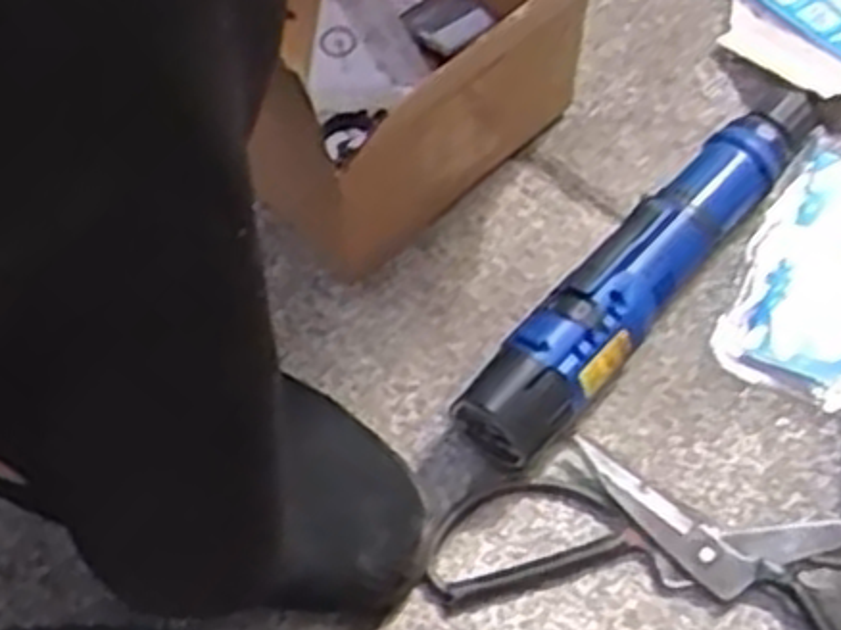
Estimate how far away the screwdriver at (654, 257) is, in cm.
66.3
